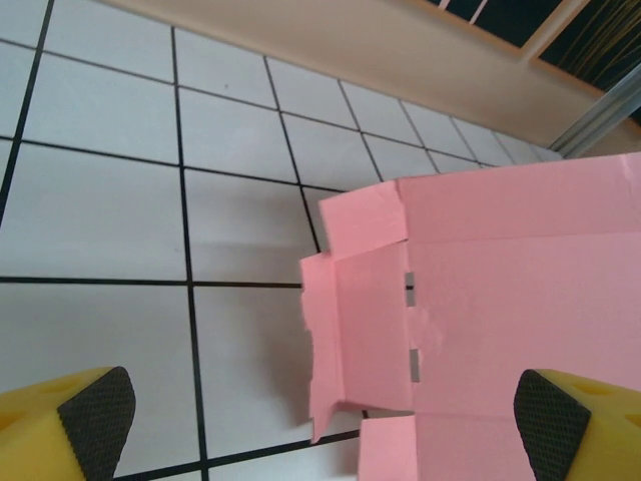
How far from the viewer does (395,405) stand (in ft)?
0.720

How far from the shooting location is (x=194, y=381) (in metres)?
0.210

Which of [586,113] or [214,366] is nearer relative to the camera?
[214,366]

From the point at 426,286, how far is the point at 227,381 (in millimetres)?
121

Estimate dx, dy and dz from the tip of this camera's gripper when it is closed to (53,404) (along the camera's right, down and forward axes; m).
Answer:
(-0.050, -0.004, -0.021)

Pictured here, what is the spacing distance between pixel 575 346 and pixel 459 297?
0.196 feet

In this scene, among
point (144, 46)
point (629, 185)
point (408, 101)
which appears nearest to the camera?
point (629, 185)

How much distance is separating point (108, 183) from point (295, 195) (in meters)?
0.141

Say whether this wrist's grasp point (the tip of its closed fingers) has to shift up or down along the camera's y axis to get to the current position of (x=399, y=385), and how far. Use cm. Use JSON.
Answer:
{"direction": "down", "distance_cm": 4.5}

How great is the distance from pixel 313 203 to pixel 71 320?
0.648 feet

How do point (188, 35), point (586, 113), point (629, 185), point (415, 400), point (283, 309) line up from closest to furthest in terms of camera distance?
point (629, 185)
point (415, 400)
point (283, 309)
point (188, 35)
point (586, 113)

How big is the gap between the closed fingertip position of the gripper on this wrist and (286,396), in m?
0.146

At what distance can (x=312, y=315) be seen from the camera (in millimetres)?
209

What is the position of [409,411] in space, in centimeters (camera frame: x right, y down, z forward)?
(5.0, 9.4, 21.9)

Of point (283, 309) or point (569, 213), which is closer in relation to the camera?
point (569, 213)

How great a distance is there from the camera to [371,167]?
0.412 meters

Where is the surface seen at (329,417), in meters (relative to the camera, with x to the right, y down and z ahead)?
(0.006, 0.098, 0.221)

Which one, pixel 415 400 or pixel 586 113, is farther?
pixel 586 113

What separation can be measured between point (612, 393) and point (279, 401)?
17.9 centimetres

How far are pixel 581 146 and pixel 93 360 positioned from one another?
864mm

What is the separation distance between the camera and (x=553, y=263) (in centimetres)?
20.0

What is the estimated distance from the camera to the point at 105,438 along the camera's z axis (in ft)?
0.277

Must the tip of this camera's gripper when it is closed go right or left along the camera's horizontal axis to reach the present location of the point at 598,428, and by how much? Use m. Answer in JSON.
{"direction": "right", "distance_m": 0.047}

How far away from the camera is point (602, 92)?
0.698 m

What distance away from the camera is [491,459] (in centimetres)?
20.7

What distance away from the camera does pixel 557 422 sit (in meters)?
0.079

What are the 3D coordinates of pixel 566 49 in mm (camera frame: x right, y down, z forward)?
(378, -295, 599)
